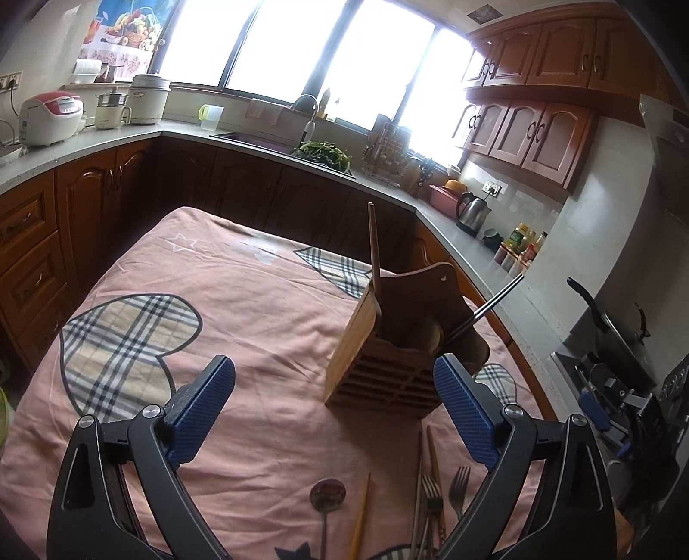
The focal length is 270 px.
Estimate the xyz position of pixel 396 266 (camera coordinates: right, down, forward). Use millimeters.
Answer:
(337, -84, 1347)

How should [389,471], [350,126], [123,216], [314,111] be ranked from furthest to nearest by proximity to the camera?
[350,126] → [314,111] → [123,216] → [389,471]

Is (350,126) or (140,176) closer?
(140,176)

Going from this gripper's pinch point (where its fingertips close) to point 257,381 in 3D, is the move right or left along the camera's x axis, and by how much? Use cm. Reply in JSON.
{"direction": "left", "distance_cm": 8.1}

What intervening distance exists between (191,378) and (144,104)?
1.517m

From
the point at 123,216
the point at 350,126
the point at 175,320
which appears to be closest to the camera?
the point at 175,320

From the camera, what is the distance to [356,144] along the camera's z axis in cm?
159.4

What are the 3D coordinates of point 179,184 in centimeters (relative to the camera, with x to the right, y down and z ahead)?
(-79.8, -51.8, 116.7)

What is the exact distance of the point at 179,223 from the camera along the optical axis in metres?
0.451

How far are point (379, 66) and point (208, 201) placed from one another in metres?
1.539

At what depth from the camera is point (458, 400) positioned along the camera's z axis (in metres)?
0.086

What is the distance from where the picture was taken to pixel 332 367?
305 millimetres

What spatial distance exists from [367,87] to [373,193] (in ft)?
3.337

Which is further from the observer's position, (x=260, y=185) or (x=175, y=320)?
(x=260, y=185)

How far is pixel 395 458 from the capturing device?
0.245 m

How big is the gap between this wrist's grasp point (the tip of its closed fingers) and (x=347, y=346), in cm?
14.6

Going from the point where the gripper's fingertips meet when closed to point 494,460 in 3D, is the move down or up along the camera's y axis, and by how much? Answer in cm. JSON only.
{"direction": "down", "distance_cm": 1.8}

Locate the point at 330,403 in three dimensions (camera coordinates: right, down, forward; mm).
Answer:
(-1, 138, 283)

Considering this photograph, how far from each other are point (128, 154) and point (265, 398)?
122.1 centimetres

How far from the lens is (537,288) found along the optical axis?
0.797m

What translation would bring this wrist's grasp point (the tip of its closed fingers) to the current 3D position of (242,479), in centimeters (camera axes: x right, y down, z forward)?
(-7.7, 13.6, 4.4)

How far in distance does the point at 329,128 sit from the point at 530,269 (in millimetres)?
1424

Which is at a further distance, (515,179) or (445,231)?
(515,179)

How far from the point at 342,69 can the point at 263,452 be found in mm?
2114

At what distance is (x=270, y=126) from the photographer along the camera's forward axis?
4.876ft

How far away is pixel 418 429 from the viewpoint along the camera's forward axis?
29.0 centimetres

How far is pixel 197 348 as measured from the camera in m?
0.269
